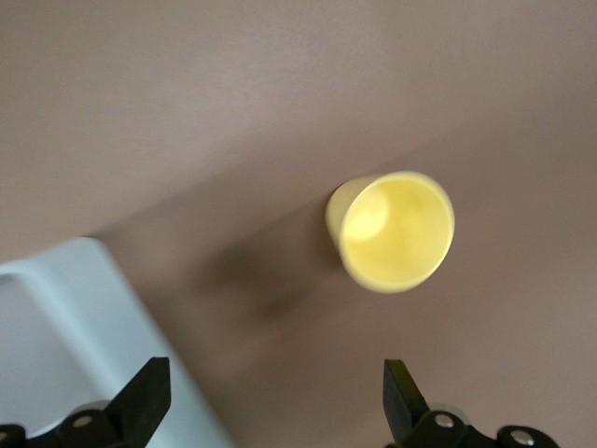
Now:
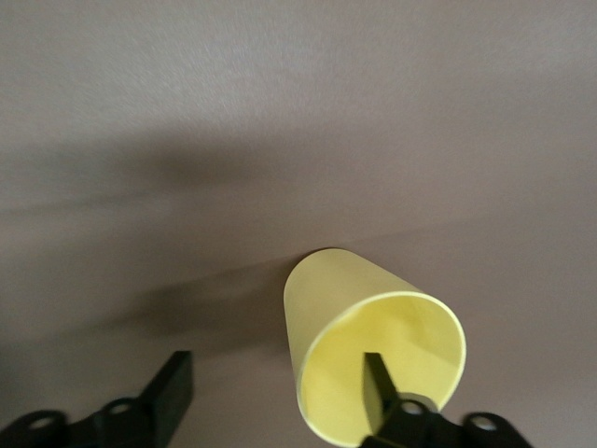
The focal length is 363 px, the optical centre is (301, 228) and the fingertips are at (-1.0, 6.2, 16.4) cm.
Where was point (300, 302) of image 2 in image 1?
[335, 209]
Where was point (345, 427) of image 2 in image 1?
[383, 275]
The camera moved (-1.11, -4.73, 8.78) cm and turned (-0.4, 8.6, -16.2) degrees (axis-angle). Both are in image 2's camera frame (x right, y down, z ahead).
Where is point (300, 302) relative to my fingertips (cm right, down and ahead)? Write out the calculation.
In image 1: (335, 209)
Lens distortion: small
Without the rotation = (335, 209) rotated by (0.4, -8.6, 16.2) degrees = (285, 209)
Disparity in y = 209 - 302 = -93 px
Pixels from centre = 209 - 228 = -19 px
Depth = (focal length * move down - pixels from centre * move ahead) / disparity = (363 * (-4.73) - (-19) * 8.78) / (-93) = (-1716.99 - (-166.82)) / (-93) = -1550.17 / (-93) = 16.7 cm
Right of the camera = (x - centre x) * depth / focal length = (300 - 301) * 16.7 / 363 = 0.0 cm
Down from the camera = (y - centre y) * depth / focal length = (302 - 228) * 16.7 / 363 = 3.4 cm
From the fingertips = (right, down, depth) - fingertips = (0.0, 3.4, 16.7) - (-1.0, 6.2, 16.4) = (1.0, -2.8, 0.3) cm
Between the fingers? no
